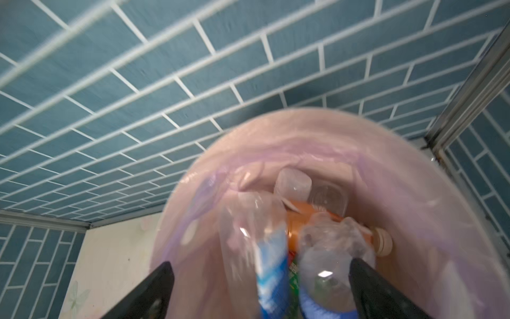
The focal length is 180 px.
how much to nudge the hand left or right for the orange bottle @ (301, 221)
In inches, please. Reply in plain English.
The horizontal offset in the image from the tool tip to the orange bottle @ (301, 221) is 2.2 in right.
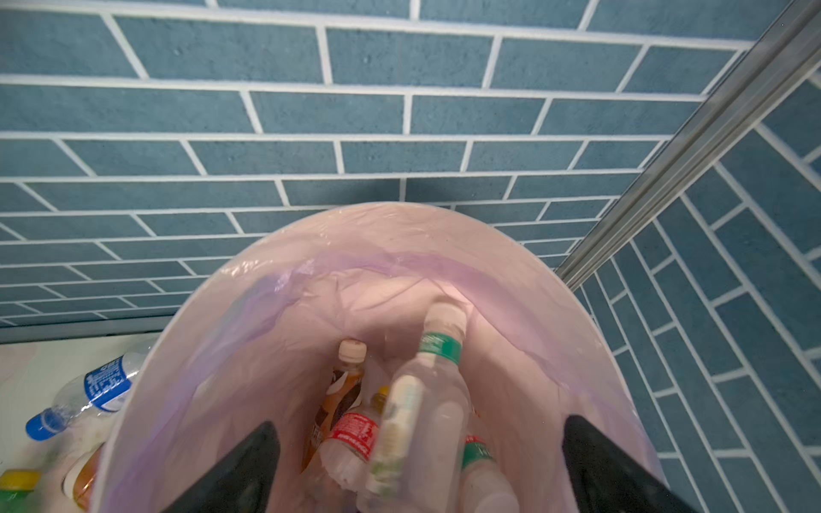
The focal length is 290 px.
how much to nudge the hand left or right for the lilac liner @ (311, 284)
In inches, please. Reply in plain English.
The horizontal offset in the image from the tool tip to the lilac liner @ (311, 284) is 3.3 in left.
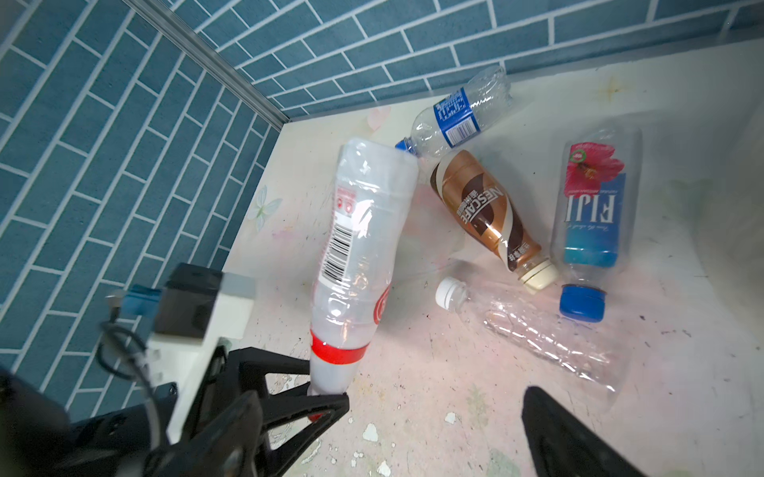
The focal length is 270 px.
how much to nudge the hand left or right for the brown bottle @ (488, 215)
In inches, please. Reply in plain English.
The horizontal offset in the image from the tool tip to the brown bottle @ (488, 215) is 4.0 in right.
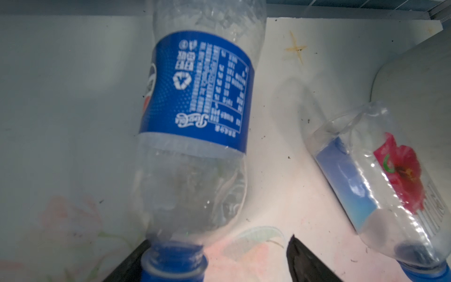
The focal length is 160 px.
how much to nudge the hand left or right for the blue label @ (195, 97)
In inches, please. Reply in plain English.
The horizontal offset in the image from the tool tip to the blue label @ (195, 97) is 0.4 in left.
